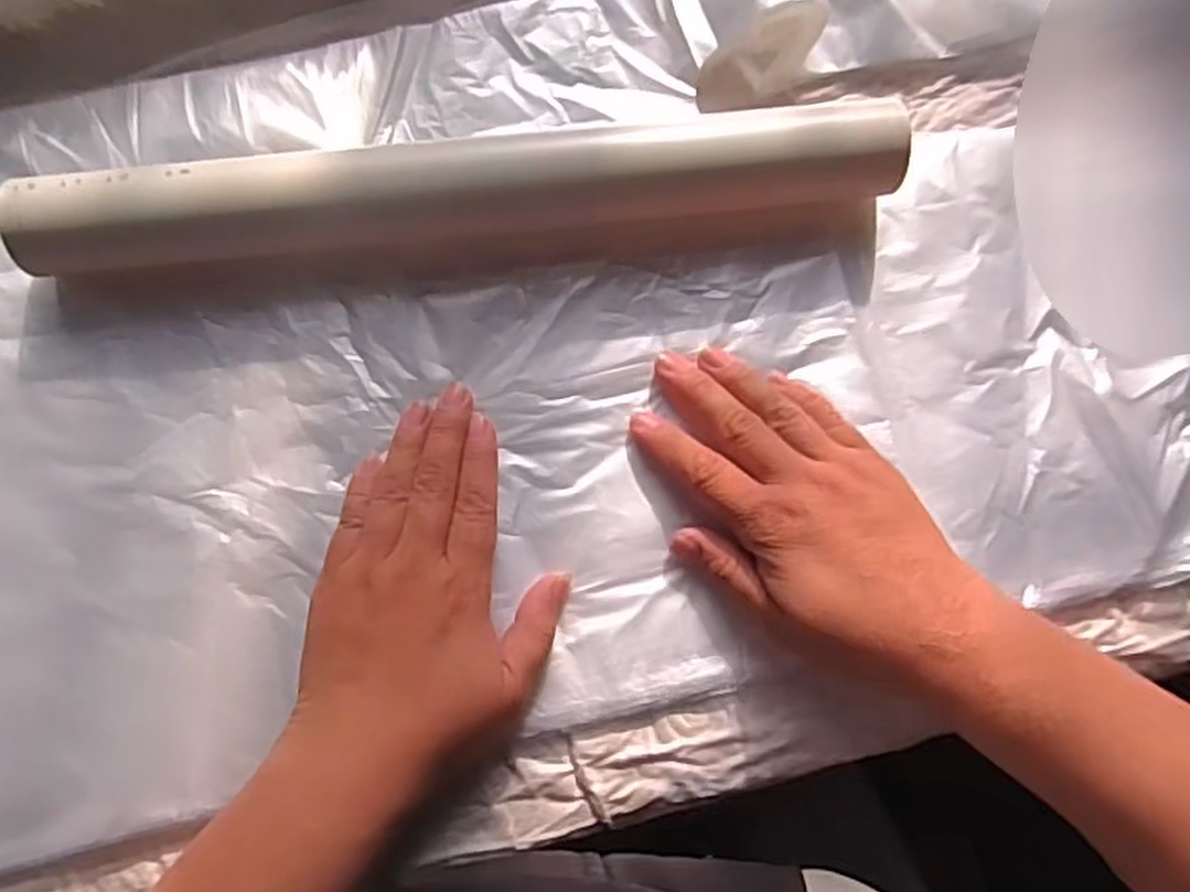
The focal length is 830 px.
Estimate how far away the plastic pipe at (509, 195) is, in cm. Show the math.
Opposite edges: (0, 241), (912, 156)
Real size ≈ 38.2 cm
Size in pixels = √((912 − 0)² + (241 − 156)²) = 916 px
Depth = focal length × real size ÷ size in pixels = 830 × 38.2 ÷ 916 = 34.6 cm
